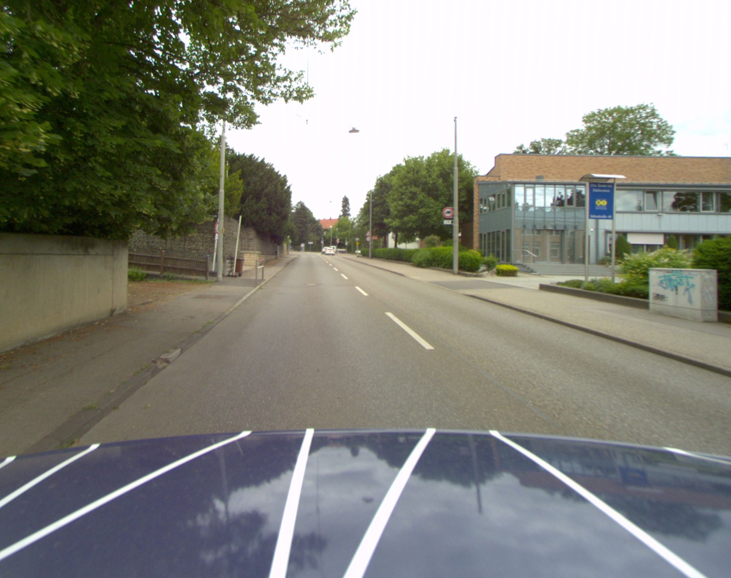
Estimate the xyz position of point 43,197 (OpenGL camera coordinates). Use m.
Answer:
(-2.93, 0.81, -2.77)

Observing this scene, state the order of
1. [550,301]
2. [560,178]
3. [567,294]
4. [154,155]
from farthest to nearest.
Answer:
[560,178] > [567,294] > [550,301] > [154,155]

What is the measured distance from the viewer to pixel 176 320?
7.51 meters

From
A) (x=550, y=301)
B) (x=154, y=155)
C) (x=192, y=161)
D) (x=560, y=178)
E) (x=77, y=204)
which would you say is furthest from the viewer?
(x=560, y=178)

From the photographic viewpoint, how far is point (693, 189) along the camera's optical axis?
28.0 m

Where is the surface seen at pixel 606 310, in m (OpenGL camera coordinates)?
(5.82, -0.47, -10.06)

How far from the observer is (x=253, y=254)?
85.5 ft

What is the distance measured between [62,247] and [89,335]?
5.38 feet

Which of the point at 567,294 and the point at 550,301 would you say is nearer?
the point at 550,301

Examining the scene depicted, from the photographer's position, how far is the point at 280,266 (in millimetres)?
28378

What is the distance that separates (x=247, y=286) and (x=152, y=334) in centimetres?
810

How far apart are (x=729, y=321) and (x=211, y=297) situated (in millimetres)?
12348

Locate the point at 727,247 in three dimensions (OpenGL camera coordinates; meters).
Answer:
(7.54, 0.96, -8.88)

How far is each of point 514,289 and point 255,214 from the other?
18.8m

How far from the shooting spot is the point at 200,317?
26.7ft

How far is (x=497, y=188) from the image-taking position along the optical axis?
28369 mm

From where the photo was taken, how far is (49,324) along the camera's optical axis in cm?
484

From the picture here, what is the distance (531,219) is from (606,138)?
121 ft

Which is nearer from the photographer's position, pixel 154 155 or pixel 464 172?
pixel 154 155

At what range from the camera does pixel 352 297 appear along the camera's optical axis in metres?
11.2

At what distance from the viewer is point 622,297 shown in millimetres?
11205

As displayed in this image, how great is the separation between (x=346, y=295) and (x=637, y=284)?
8.06 m
